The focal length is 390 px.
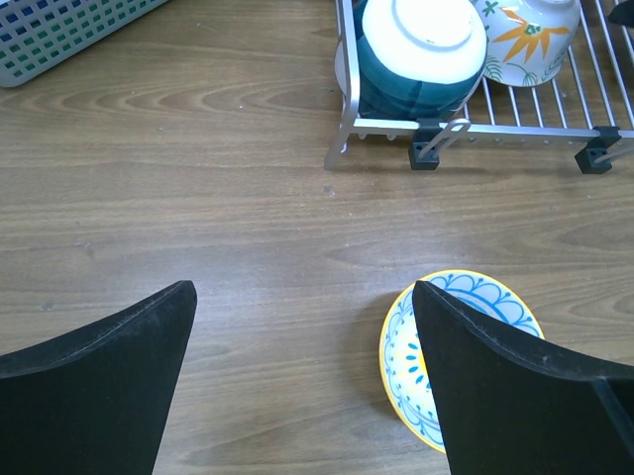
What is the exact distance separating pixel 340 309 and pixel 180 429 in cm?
14.4

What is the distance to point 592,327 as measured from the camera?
13.30 inches

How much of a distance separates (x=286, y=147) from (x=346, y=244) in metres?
0.10

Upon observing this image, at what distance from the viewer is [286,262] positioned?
0.31 metres

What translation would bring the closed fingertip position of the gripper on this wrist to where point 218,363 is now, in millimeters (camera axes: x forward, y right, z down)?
(137, -68, 71)

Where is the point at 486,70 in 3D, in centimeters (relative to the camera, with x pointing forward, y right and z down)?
(33.0, 14.4, -14.7)

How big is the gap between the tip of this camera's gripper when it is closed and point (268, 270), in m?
0.16

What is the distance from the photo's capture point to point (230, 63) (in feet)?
1.16

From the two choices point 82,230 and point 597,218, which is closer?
point 82,230

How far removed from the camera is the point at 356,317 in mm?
310

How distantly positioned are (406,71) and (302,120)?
4.53 inches

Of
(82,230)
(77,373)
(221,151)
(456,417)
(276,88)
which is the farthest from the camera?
(276,88)

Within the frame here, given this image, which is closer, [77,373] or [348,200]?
[77,373]

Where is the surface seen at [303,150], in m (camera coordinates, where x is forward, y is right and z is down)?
(0.341, -0.014, -0.080)

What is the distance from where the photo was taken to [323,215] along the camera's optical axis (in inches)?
12.91

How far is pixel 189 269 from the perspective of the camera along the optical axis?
30.1cm

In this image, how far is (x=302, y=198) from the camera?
0.33 metres

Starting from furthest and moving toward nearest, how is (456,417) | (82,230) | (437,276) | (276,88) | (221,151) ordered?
(276,88), (221,151), (82,230), (437,276), (456,417)

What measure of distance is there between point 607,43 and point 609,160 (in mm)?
185

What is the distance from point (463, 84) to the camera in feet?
0.89

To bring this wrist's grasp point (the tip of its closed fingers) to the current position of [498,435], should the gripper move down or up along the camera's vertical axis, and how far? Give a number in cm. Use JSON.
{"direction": "down", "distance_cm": 2.2}

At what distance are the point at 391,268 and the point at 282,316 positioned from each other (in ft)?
0.32

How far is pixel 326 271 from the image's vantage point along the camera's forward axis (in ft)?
1.04

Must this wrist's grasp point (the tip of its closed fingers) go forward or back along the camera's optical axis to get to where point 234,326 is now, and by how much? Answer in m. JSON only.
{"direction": "forward", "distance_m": 0.146}

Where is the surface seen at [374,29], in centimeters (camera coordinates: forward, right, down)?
(26.1, 3.8, -14.5)

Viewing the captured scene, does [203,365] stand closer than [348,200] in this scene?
Yes

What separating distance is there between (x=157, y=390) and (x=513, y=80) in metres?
0.36
